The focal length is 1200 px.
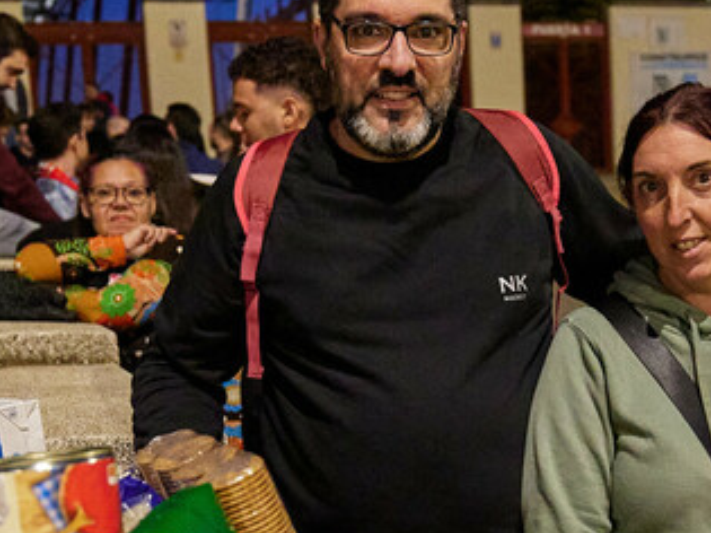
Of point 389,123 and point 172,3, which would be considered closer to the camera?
point 389,123

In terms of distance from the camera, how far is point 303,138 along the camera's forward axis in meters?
2.51

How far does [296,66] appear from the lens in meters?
4.99

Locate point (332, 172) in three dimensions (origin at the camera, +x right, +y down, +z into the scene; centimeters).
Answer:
(-4, -18, 245)

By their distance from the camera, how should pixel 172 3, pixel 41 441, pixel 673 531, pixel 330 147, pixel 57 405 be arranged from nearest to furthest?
pixel 673 531, pixel 330 147, pixel 41 441, pixel 57 405, pixel 172 3

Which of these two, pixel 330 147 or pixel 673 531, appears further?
pixel 330 147

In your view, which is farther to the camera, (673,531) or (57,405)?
(57,405)

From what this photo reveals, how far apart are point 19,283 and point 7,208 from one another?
1281 millimetres

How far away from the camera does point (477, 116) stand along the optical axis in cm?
260

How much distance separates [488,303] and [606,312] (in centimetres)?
23

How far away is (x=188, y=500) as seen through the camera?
5.83 ft

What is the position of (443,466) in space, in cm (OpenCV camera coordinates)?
(17, 38, 228)

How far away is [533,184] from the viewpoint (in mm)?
2514

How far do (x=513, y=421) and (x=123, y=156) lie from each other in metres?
3.38

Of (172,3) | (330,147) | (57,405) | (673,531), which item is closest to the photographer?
(673,531)

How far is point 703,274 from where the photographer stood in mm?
2186

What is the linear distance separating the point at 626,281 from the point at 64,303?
3.36 meters

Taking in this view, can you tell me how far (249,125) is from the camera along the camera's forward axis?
5.13 m

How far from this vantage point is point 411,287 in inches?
92.4

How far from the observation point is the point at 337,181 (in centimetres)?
244

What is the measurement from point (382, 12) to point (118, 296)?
2779 millimetres

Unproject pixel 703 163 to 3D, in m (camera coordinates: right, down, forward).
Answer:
(0.64, -0.19, 2.19)

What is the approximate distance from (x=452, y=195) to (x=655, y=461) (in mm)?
677
